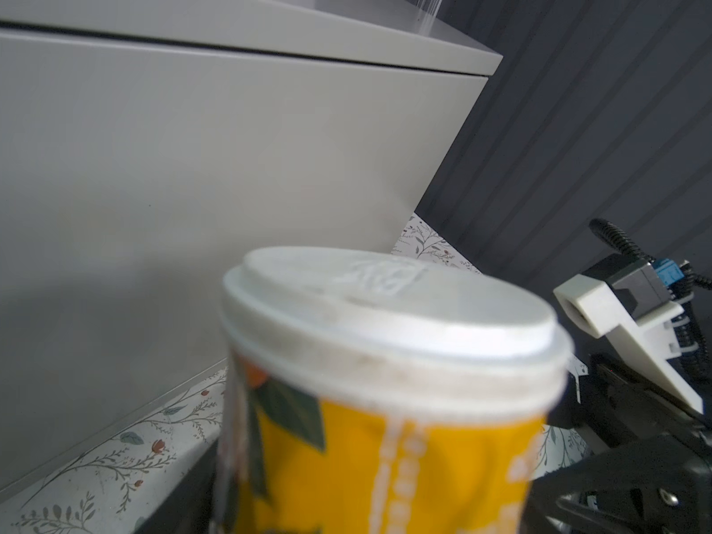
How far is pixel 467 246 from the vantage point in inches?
30.33

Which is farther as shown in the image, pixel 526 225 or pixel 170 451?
pixel 526 225

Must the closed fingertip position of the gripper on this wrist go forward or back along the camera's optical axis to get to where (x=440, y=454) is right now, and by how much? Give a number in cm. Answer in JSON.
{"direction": "back", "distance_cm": 5.8}

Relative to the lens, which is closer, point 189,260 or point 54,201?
point 54,201

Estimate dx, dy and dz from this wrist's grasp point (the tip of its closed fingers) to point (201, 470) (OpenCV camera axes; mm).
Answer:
(-33, -5, -23)

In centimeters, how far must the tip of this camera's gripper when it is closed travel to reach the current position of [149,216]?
15.7

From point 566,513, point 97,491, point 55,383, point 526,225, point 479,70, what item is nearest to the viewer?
point 566,513

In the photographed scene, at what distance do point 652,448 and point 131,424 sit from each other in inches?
16.50

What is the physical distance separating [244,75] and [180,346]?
0.753 ft

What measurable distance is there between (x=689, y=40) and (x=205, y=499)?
0.728m

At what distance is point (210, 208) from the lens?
0.194 m

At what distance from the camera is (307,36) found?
0.164 metres

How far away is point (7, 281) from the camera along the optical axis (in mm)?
137

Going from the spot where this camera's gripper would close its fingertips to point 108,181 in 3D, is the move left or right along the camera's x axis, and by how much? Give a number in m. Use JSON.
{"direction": "left", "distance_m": 0.116}

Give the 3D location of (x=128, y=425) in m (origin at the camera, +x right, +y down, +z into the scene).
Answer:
(-0.234, 0.152, 0.297)

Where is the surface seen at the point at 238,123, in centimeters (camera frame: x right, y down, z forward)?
(-6.8, -7.7, 17.0)

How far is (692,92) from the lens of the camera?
461 mm

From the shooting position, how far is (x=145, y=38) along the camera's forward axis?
118 mm

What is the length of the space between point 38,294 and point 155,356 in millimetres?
122

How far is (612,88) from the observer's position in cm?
51.4

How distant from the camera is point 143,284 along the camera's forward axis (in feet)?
0.642

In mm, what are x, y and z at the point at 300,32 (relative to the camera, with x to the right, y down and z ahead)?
(-30, -117, 160)

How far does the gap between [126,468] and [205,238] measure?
23.9 cm

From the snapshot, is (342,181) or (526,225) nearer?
(342,181)

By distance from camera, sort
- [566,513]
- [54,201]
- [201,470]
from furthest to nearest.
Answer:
[566,513], [54,201], [201,470]

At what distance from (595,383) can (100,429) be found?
1.431ft

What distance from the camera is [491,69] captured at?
34.8cm
